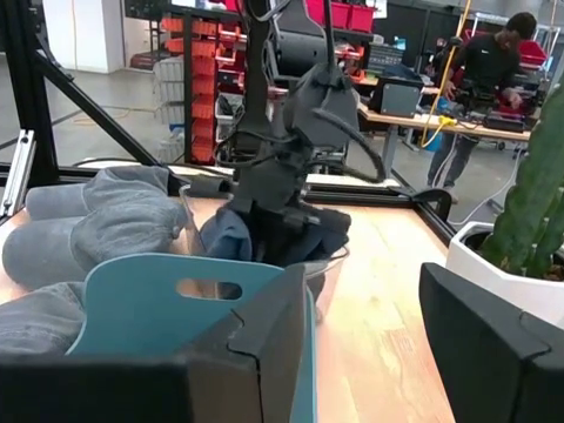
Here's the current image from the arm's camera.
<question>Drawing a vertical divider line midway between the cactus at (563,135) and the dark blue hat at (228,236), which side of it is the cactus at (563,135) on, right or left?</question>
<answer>right</answer>
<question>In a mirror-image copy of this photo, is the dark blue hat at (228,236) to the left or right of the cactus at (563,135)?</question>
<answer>right</answer>
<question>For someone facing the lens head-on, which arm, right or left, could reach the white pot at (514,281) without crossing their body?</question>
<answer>left</answer>
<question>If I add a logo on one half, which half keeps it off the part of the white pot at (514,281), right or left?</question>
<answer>left</answer>
